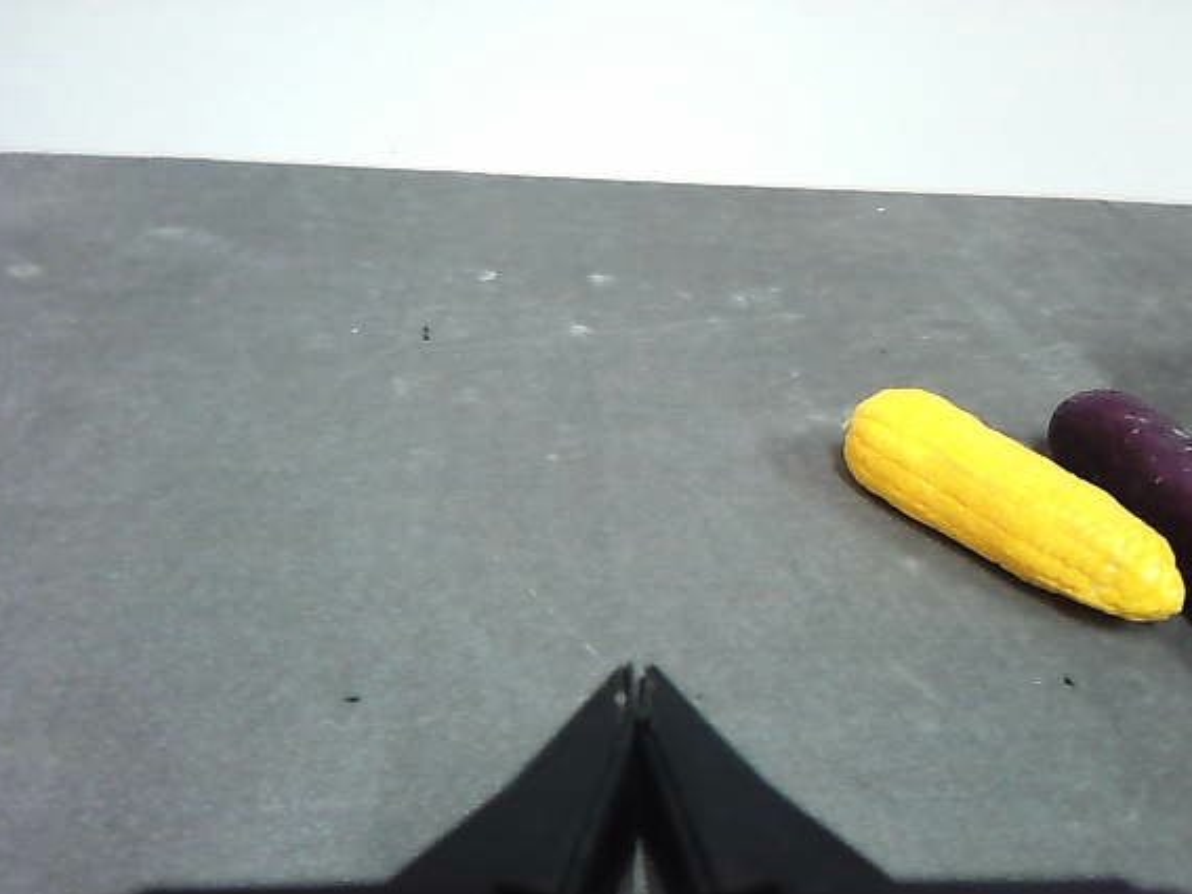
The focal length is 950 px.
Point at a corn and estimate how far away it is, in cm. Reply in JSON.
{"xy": [917, 451], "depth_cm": 35.5}
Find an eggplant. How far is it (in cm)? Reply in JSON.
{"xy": [1108, 436], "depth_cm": 37.5}
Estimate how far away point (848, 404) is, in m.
0.446
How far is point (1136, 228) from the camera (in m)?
0.701
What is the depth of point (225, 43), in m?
0.634
